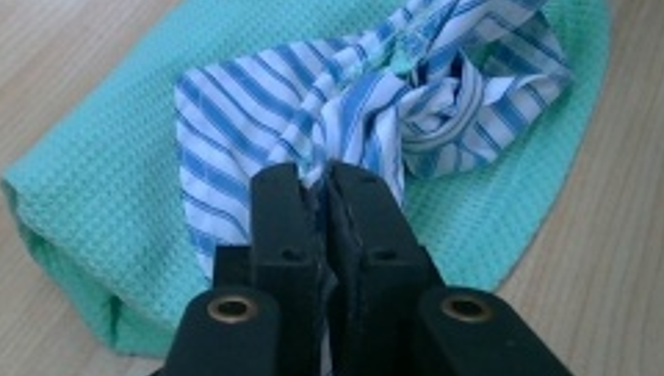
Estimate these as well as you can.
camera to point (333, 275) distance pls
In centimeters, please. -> The camera is 9.0 cm from point (333, 275).
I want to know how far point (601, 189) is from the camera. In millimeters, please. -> Looks like 174 mm.
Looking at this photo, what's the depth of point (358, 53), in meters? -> Depth: 0.164 m.
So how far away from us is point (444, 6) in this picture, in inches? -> Approximately 5.5 in.
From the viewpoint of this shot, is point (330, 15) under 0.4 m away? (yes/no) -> Yes
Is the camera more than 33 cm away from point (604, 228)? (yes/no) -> No
